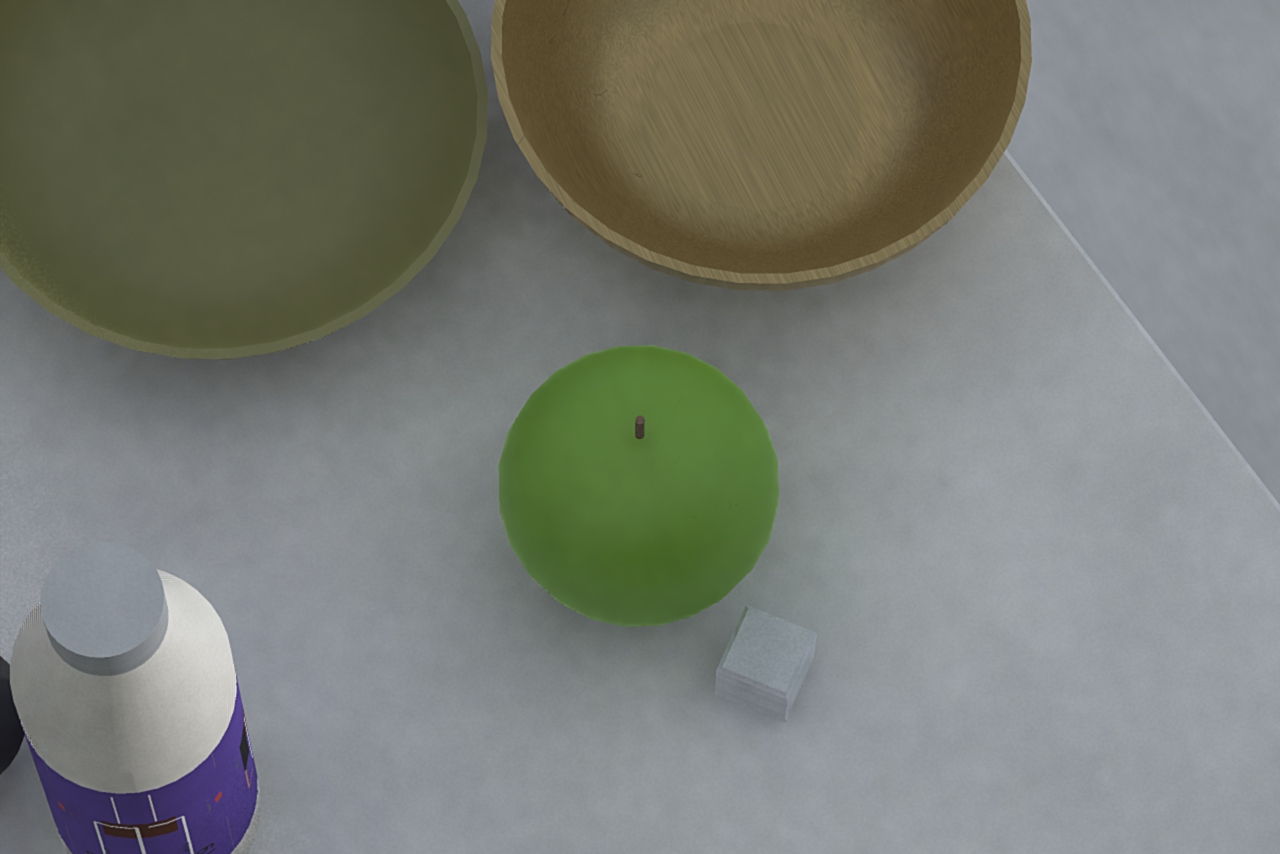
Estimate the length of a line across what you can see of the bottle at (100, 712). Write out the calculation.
Physical span: about 5.4 cm
Endpoints: (23, 728), (237, 684)
Span in pixels = sqrt((237 - 23)^2 + (728 - 684)^2) = 218 px
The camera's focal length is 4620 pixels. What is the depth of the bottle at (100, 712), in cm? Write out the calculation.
Distance from the camera = focal length * physical span / span in pixels = 4620 * 5.4 / 218 = 114.4 cm
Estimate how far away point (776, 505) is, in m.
1.26
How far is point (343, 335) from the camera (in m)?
1.32
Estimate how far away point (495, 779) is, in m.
1.27
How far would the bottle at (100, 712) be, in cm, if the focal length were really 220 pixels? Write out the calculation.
Distance from the camera = focal length * physical span / span in pixels = 220 * 5.4 / 218 = 5.4 cm
